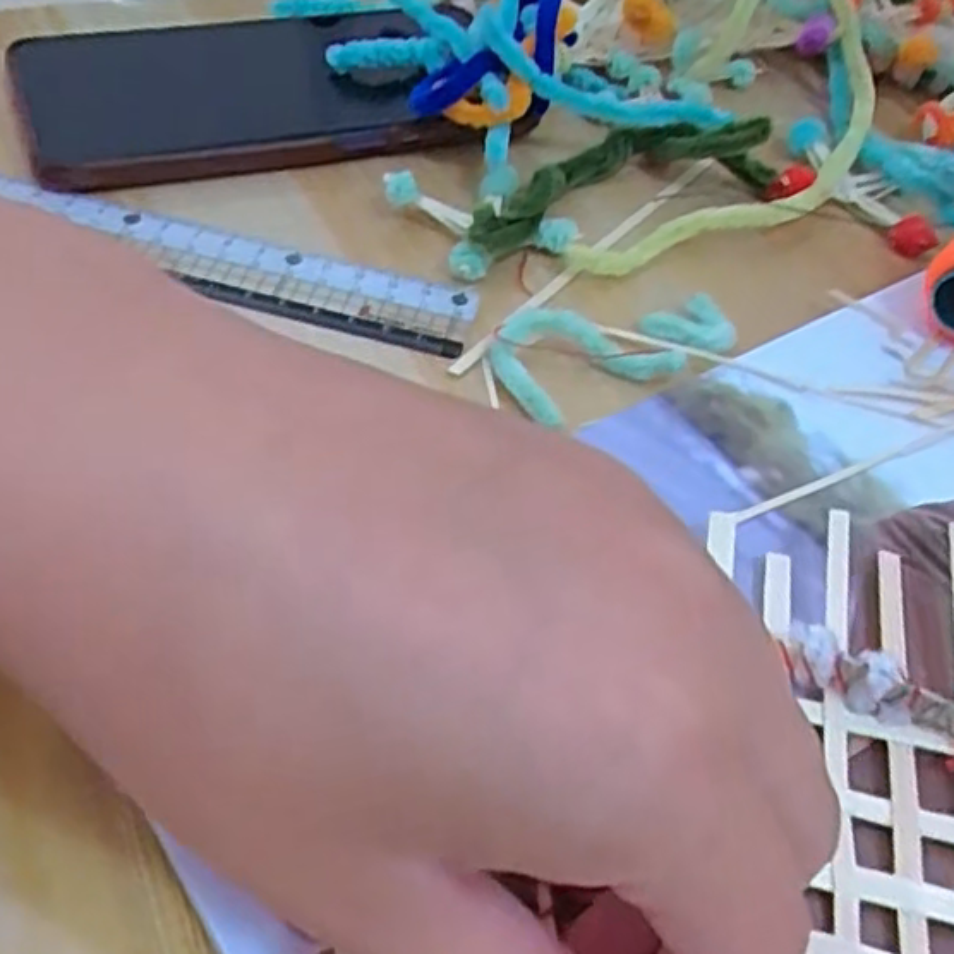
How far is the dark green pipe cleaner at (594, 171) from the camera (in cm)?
32.1
